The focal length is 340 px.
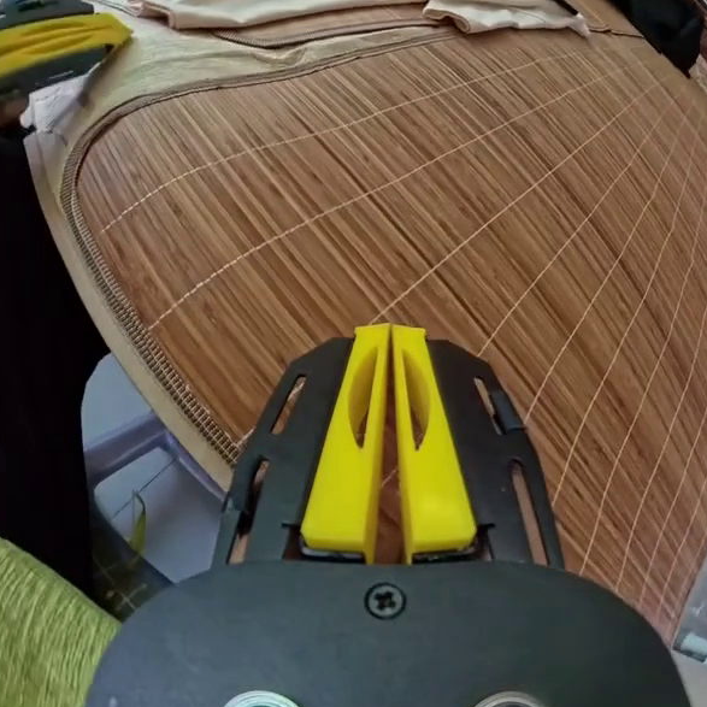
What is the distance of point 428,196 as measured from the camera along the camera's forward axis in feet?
1.13

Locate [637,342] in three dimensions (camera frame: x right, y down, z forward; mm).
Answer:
(422, -14, 394)

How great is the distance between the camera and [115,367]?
99.7cm

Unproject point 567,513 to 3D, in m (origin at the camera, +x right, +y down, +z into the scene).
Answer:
(0.229, 0.178, 0.299)

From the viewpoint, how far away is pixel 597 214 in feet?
1.36

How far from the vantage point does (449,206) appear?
1.139ft

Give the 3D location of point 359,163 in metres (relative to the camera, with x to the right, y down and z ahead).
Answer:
(0.003, -0.202, 0.329)

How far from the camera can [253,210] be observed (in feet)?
0.90

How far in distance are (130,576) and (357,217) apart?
0.52 m

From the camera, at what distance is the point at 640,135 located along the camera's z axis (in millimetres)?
521

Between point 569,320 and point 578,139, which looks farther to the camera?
point 578,139

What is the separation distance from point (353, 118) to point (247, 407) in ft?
1.13

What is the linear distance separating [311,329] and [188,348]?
0.10 m

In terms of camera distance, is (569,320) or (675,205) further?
(675,205)

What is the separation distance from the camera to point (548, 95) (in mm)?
451

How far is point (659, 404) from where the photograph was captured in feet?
1.28

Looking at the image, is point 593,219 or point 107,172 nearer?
point 107,172

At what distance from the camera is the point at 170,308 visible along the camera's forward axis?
248 mm

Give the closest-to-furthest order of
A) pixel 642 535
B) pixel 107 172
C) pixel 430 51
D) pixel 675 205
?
pixel 107 172 < pixel 642 535 < pixel 430 51 < pixel 675 205

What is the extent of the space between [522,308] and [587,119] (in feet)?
1.65

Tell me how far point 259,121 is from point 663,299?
0.67 meters

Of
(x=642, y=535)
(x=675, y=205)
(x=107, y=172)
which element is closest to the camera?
(x=107, y=172)

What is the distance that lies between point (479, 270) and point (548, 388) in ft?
0.50
